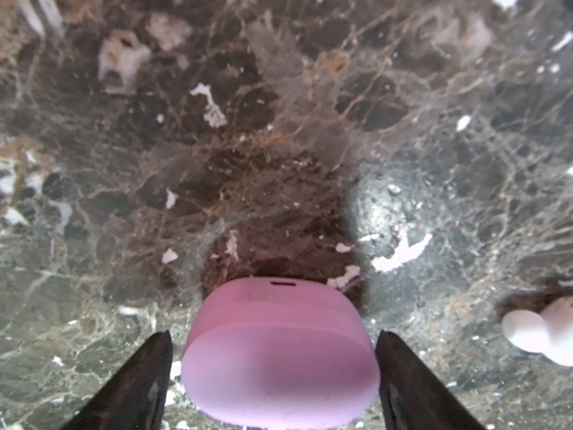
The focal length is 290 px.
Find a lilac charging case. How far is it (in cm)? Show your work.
Location: (281, 367)
Edge pixels: (185, 347), (376, 359)
Size in the image = √((376 - 185)² + (359 - 347)²) = 191 px
Actual size ≈ 5.4 cm
Depth = focal length × actual size / size in the image = 290 × 5.4 / 191 = 8.2 cm
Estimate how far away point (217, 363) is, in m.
0.081
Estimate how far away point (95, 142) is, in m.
0.086
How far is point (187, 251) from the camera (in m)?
0.099
